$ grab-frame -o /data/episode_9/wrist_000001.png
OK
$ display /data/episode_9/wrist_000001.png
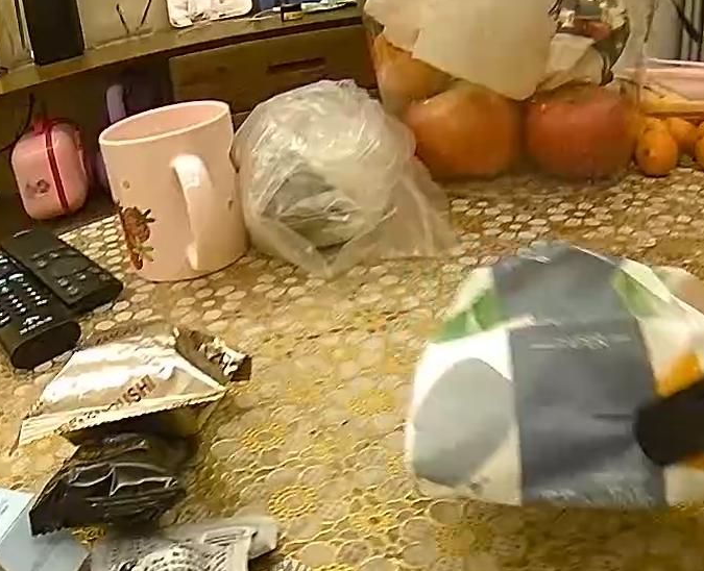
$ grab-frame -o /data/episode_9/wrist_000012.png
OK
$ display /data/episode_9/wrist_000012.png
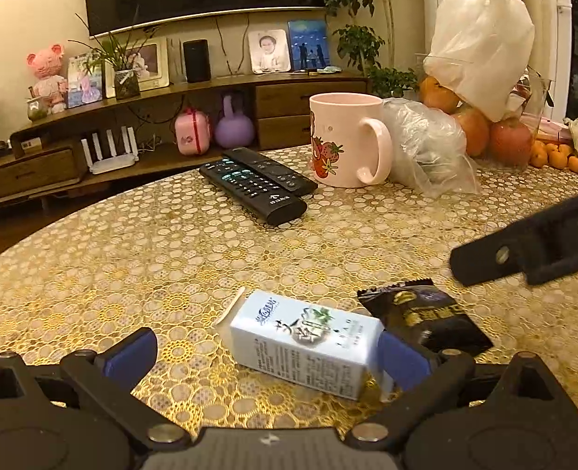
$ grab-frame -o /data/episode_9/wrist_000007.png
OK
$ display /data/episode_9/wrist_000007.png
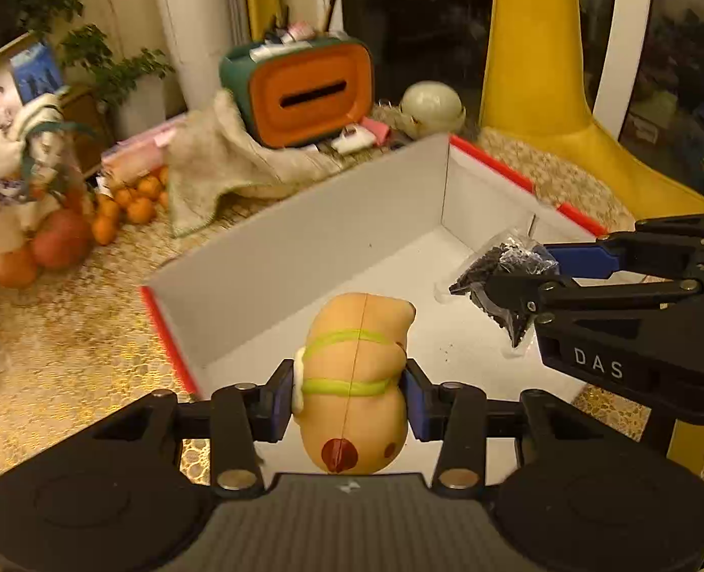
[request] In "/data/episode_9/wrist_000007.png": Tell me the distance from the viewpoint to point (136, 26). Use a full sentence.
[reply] The distance between the camera and point (136, 26) comes out to 1143 mm.
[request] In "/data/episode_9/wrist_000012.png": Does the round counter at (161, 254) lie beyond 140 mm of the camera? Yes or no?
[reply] Yes
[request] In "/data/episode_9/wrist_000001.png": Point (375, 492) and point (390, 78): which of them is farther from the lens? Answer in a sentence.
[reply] Depth comparison of point (375, 492) and point (390, 78): the farther is point (390, 78).
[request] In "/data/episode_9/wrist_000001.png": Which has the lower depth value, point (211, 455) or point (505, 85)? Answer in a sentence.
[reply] Looking at point (211, 455) and point (505, 85), what sits nearer the lens is point (211, 455).
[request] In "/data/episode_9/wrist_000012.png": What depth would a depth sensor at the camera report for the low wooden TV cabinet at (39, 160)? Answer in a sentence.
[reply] Looking through the camera, the low wooden TV cabinet at (39, 160) is about 1261 mm away.
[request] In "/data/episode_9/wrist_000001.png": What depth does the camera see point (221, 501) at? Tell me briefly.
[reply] The camera sees point (221, 501) at a depth of 289 mm.
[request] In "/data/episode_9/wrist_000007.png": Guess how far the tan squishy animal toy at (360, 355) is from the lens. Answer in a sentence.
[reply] The distance from the camera to the tan squishy animal toy at (360, 355) is 124 mm.
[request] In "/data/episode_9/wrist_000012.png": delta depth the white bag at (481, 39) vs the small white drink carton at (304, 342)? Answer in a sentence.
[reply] Relative to the small white drink carton at (304, 342), the white bag at (481, 39) is further back by 174 mm.
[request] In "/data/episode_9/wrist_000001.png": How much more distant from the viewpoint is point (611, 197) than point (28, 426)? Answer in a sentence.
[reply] The camera's distance to point (611, 197) is greater than its distance to point (28, 426) by 232 mm.
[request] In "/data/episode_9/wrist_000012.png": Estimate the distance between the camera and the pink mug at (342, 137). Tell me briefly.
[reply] The pink mug at (342, 137) sits 346 mm from the camera.
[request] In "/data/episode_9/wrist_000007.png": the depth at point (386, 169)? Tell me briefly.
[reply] The z-distance from the camera to point (386, 169) is 289 mm.
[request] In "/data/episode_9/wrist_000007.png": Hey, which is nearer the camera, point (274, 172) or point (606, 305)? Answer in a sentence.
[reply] Between point (274, 172) and point (606, 305), the one that comes first in depth is point (606, 305).
